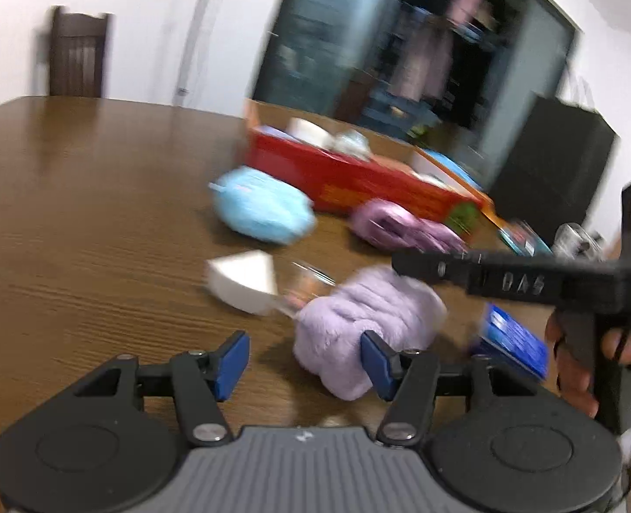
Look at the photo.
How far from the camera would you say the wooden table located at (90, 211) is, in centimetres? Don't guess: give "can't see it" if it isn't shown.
22.6 centimeters.
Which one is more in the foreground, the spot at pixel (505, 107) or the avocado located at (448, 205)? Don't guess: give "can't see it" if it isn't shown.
can't see it
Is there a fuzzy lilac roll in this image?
Yes.
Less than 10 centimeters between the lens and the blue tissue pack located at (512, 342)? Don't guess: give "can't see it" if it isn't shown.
No.
